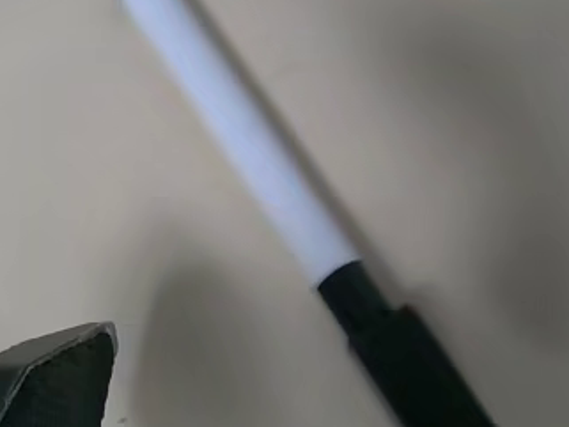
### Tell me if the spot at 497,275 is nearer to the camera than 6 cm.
No

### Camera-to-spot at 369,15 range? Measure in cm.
~13.8 cm

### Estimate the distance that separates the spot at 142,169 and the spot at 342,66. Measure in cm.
~4.2 cm

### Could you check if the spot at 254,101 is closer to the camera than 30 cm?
Yes

